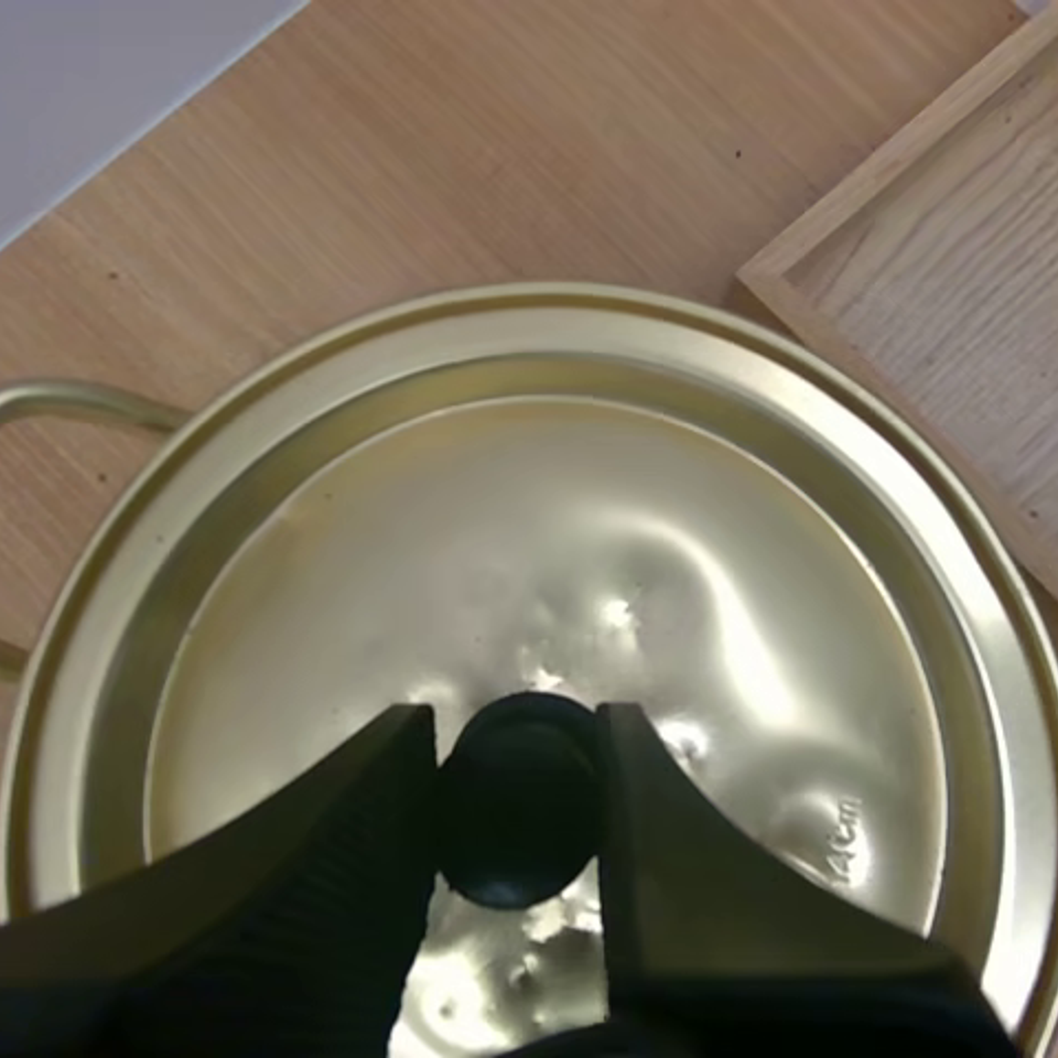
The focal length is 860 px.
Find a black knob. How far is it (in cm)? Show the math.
Pixel: (516, 805)
Edge pixels: (520, 693), (520, 909)
Size in pixels = 909 - 693 = 216 px
Actual size: about 3.0 cm
Distance = focal length * actual size / size in pixels = 860 * 3.0 / 216 = 11.9 cm
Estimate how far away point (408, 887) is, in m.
0.109
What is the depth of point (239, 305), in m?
0.228
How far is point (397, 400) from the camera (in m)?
0.149
